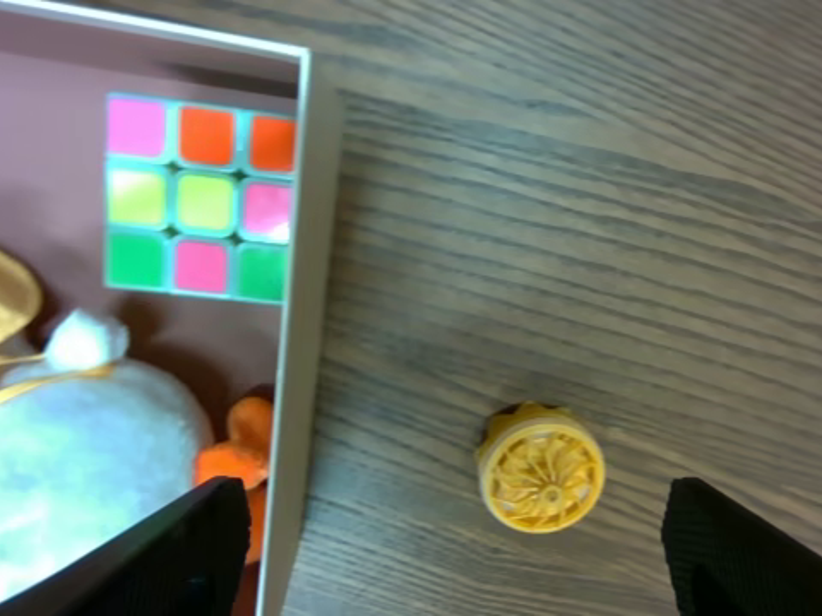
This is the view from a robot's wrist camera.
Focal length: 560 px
distance from fingertips to the yellow disc: 136mm
